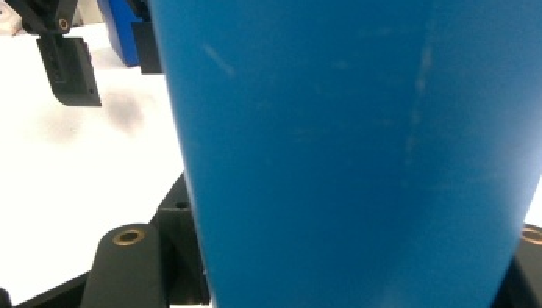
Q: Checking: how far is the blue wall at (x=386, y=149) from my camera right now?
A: 41 mm, roughly.
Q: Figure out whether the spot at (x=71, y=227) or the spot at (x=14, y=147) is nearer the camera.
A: The spot at (x=71, y=227) is in front.
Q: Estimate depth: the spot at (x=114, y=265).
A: Roughly 68 mm from the viewpoint.
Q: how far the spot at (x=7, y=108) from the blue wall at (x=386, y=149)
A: Around 455 mm.
